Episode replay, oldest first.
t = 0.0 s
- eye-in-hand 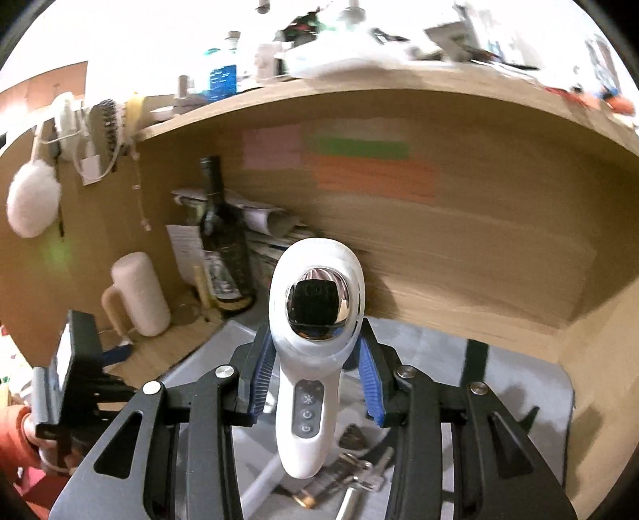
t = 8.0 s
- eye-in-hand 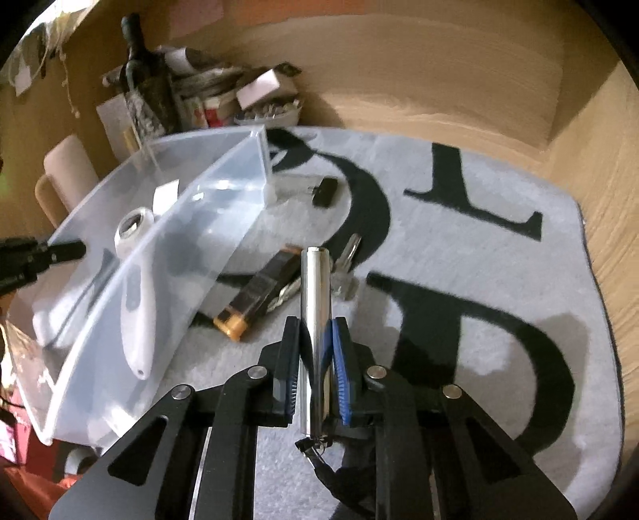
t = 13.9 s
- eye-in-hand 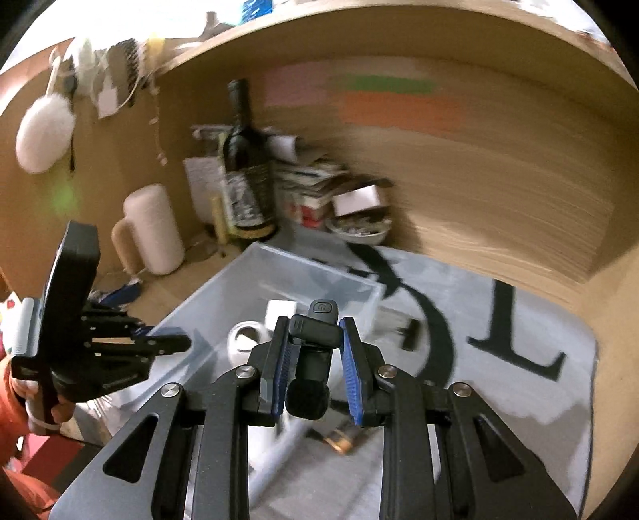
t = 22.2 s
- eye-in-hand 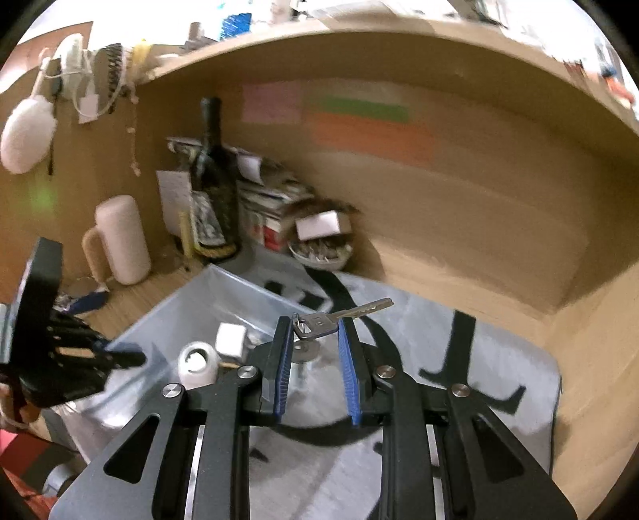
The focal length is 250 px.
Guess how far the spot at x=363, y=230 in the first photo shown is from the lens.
Roughly 42.6 centimetres.
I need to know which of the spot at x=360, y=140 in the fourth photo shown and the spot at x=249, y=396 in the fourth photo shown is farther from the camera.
The spot at x=360, y=140 in the fourth photo shown.
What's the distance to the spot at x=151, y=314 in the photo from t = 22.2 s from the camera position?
Roughly 21.9 centimetres.
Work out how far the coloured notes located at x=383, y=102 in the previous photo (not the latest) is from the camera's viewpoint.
Roughly 32.8 centimetres.
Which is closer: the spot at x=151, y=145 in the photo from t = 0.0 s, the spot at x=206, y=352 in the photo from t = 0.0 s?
The spot at x=206, y=352 in the photo from t = 0.0 s.
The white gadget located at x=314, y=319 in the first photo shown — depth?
Roughly 10.1 centimetres.
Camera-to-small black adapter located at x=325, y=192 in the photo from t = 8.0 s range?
Roughly 22.9 centimetres.
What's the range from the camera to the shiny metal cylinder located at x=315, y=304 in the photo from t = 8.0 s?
Roughly 10.9 centimetres.
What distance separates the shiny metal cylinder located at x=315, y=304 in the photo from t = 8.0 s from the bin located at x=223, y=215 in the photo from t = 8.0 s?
Roughly 10.1 centimetres.
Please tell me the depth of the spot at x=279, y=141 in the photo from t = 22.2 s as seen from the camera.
Roughly 43.4 centimetres.
